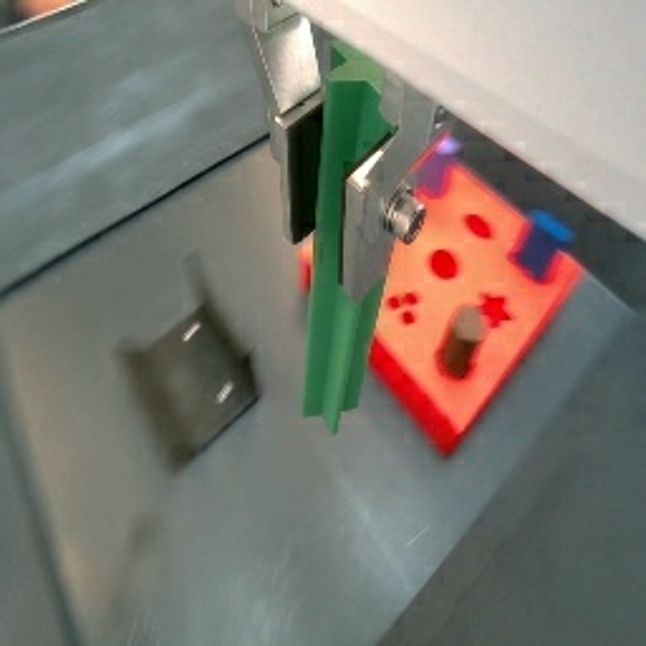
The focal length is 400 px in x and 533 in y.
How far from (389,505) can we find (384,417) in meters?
0.070

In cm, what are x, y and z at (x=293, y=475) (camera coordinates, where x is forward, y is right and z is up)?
(39.6, -2.2, -11.6)

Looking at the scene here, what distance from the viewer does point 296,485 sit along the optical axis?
39.1 cm

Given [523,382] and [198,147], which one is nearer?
[523,382]

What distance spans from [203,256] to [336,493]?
0.291 meters

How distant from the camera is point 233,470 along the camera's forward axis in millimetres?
398

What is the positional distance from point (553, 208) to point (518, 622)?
1.318 ft

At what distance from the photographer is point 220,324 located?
1.355 feet

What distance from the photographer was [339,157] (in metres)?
0.143

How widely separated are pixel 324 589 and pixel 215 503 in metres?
0.120

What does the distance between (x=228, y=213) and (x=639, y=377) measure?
19.86 inches

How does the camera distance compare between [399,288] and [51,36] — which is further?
[51,36]

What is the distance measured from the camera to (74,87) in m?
0.510

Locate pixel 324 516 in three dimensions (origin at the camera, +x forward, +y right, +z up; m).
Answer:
(0.379, 0.008, -0.140)

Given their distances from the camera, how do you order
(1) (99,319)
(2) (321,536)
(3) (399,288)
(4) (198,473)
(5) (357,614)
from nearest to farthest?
(5) (357,614) < (2) (321,536) < (4) (198,473) < (3) (399,288) < (1) (99,319)

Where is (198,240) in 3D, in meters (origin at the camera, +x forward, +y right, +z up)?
(0.534, -0.160, 0.083)

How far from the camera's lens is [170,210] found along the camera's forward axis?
560mm

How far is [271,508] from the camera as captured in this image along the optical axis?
38.2 cm

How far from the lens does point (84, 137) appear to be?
20.46 inches

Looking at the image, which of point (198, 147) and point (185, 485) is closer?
point (185, 485)

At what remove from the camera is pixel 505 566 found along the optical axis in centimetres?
31.9

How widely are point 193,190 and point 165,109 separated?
92mm

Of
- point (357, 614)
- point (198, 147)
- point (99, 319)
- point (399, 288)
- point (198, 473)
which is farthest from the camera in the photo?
point (198, 147)
